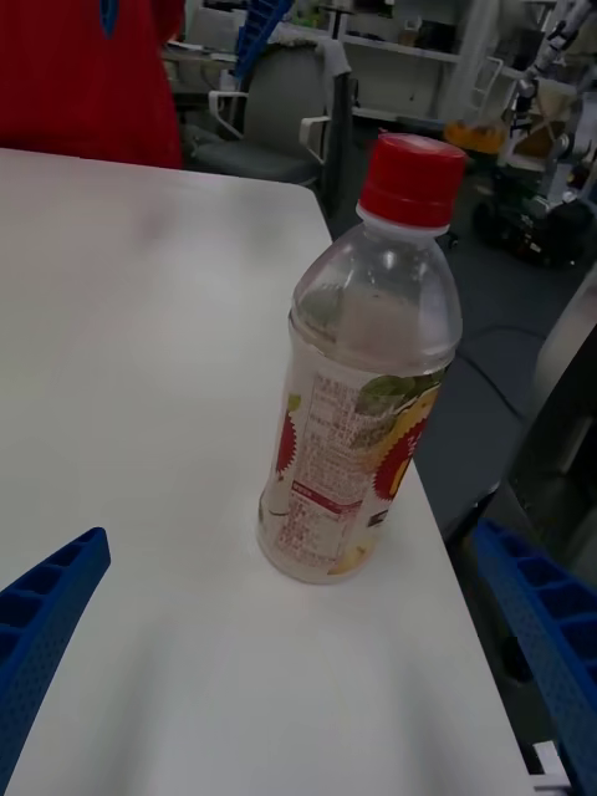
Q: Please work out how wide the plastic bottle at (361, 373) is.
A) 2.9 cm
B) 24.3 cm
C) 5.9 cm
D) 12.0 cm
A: C) 5.9 cm
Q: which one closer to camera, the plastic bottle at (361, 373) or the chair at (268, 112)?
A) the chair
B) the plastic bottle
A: B) the plastic bottle
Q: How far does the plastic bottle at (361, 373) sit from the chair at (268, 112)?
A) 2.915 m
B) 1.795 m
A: A) 2.915 m
